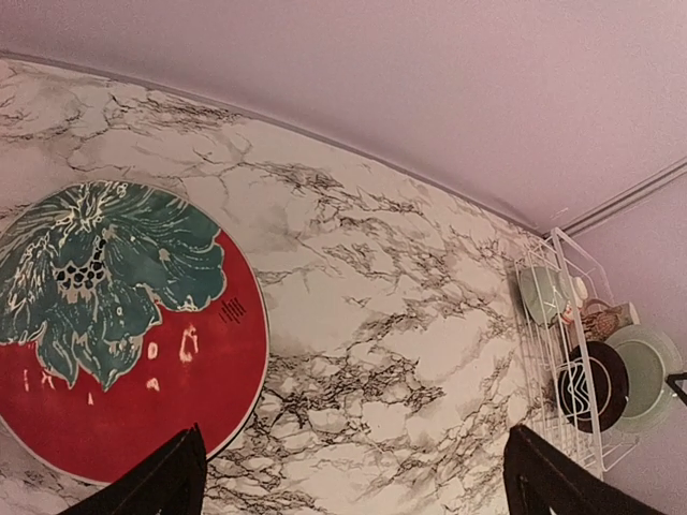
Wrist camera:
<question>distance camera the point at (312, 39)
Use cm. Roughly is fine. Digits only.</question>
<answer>34</answer>
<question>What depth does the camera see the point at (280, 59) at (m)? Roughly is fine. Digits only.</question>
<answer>0.35</answer>
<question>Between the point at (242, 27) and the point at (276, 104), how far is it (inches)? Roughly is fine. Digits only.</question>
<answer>5</answer>
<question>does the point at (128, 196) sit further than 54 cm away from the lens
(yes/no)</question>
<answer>No.</answer>
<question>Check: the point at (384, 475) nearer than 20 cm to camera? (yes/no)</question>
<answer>No.</answer>
